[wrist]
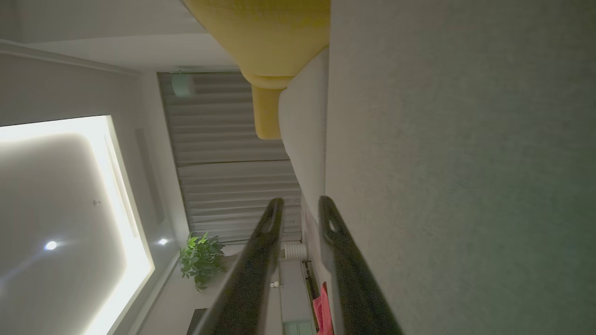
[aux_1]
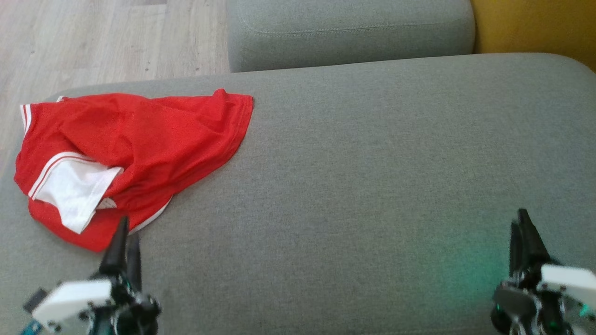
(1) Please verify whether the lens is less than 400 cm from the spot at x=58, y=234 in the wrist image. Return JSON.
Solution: {"result": true}
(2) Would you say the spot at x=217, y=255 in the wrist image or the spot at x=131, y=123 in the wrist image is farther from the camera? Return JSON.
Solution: {"result": "spot at x=217, y=255 in the wrist image"}
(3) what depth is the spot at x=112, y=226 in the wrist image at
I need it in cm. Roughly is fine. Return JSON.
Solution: {"result_cm": 264}
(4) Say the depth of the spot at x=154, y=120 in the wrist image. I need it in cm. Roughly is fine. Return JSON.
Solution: {"result_cm": 348}
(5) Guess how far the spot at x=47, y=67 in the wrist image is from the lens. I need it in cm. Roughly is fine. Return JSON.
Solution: {"result_cm": 192}
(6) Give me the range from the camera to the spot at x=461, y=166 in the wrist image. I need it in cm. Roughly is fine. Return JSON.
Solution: {"result_cm": 13}
